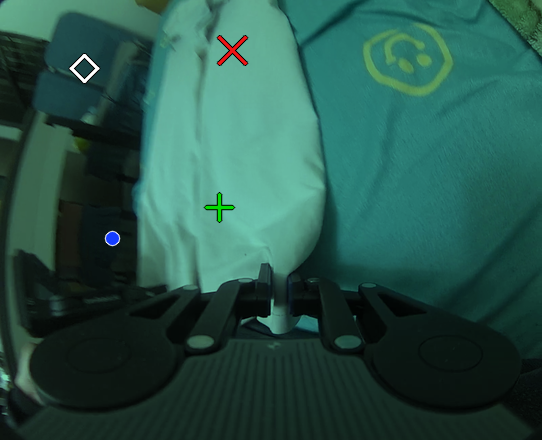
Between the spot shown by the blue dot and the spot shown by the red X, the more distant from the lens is the spot shown by the blue dot.
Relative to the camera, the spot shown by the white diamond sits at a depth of 93.3 centimeters.
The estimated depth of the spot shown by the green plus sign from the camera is 22.5 centimeters.
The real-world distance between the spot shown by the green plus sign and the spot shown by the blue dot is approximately 125.5 centimeters.
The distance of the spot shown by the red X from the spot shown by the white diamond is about 135.1 centimeters.
